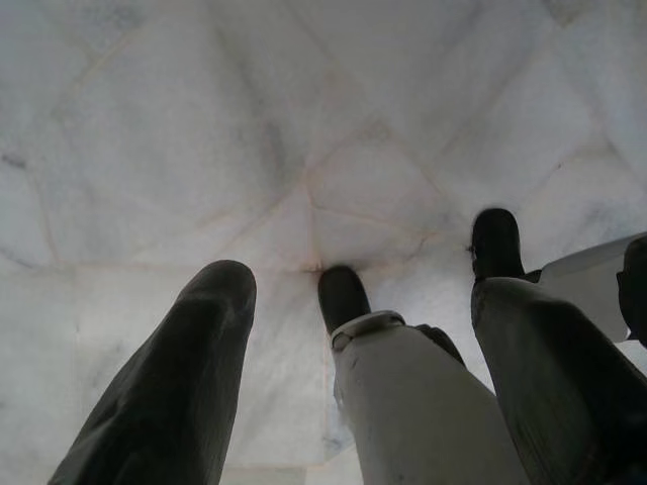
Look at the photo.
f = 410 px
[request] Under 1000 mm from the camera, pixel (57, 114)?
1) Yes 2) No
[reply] 1
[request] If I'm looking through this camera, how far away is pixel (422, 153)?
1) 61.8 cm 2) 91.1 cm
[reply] 1
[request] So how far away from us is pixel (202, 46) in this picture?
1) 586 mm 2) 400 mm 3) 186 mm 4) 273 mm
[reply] 1
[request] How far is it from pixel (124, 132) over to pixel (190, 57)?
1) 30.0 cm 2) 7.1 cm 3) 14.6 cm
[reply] 3
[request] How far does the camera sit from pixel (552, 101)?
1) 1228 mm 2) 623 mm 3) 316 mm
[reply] 2
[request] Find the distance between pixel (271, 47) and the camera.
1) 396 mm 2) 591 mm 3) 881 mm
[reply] 2
